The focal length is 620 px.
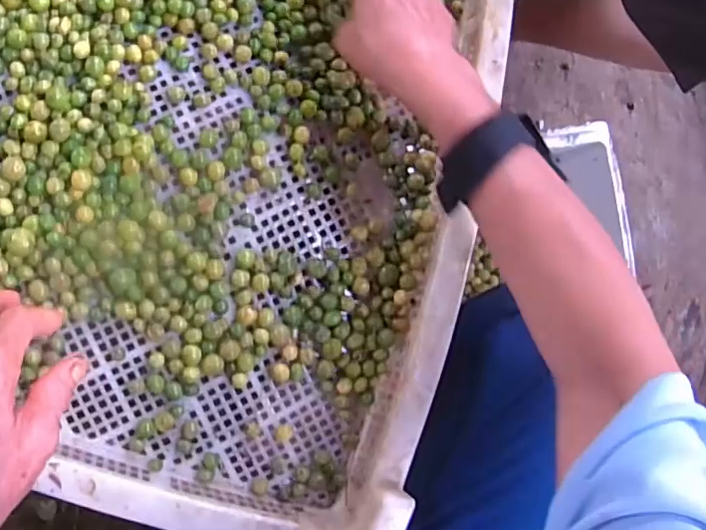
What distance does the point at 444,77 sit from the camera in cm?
32.9

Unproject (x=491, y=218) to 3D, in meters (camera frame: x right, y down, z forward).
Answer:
(0.076, -0.024, 0.328)

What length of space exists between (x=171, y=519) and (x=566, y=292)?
0.841ft

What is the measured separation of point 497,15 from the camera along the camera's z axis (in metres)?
0.433

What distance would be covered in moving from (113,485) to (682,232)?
96.6 centimetres

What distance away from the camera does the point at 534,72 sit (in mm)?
840

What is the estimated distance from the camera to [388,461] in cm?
38.9

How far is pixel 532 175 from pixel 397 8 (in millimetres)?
129

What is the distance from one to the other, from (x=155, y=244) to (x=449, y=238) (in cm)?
19.2

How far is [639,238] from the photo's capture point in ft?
2.999

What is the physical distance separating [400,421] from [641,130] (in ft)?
2.496

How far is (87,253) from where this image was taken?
0.350 m

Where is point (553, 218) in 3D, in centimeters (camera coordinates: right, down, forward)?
(10.6, -2.2, 30.8)

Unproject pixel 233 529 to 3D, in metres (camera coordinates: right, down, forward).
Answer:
(-0.065, 0.165, 0.351)

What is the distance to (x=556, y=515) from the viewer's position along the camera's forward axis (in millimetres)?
271

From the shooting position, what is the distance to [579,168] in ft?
2.418

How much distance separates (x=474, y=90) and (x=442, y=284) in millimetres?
132

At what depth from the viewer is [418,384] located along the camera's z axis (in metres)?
0.400
